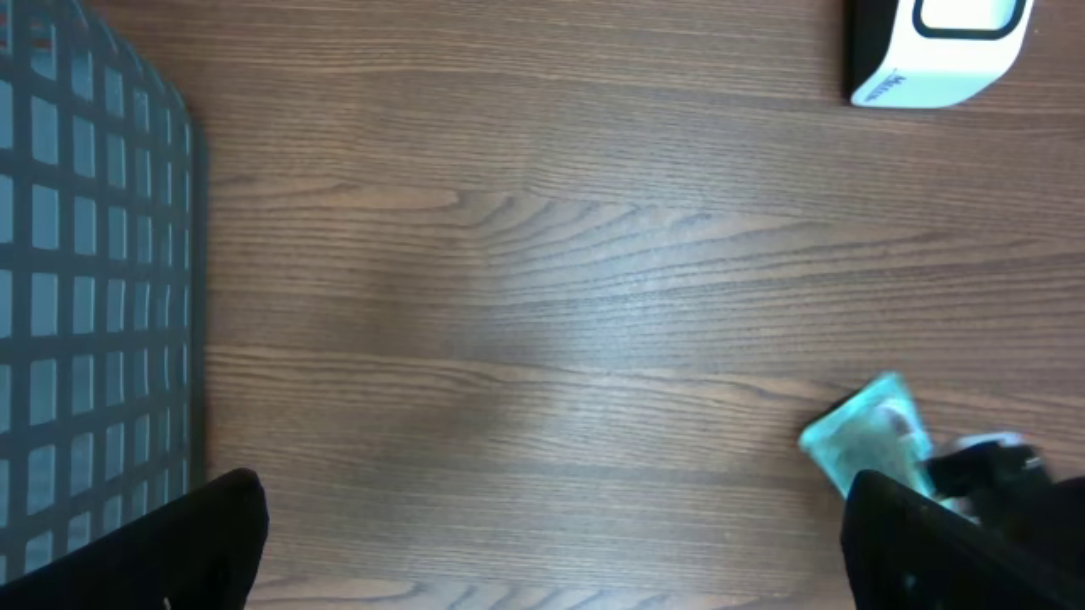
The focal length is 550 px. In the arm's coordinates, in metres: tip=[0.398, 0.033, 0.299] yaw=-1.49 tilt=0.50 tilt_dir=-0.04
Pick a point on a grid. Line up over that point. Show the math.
Grid: pixel (99, 168)
Spot straight below the gripper: (515, 368)
Offset right in the image ≈ -0.203 m
Offset up in the image ≈ 0.104 m
Image right, in the arm's axes = (cos(yaw), sin(yaw)) = (cos(-1.49), sin(-1.49)) = (0.081, -0.997)
Image up, in the arm's axes = (-sin(yaw), cos(yaw)) = (0.997, 0.081)
Move = offset right × image right + offset up × image up = -0.203 × (0.081, -0.997) + 0.104 × (0.997, 0.081) = (0.087, 0.211) m
Goal = tip + move = (0.398, 0.033) + (0.087, 0.211) = (0.485, 0.244) m
Length of the move = √(0.087² + 0.211²) = 0.228 m
Lined up to begin with (within 0.02 m)? 0.228 ≥ 0.02, so no
